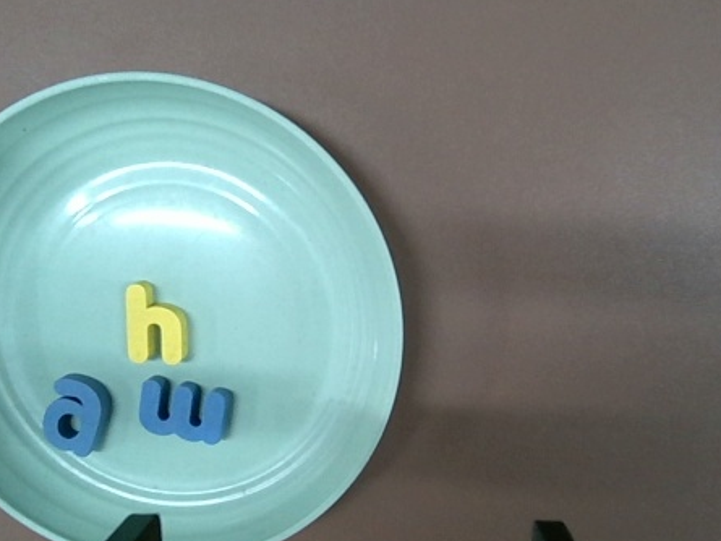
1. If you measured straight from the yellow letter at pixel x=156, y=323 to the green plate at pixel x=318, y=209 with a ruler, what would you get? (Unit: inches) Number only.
3
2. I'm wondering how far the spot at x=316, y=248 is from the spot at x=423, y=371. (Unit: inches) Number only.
3
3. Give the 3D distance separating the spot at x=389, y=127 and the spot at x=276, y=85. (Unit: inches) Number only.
2
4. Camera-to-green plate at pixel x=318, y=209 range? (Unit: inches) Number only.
10
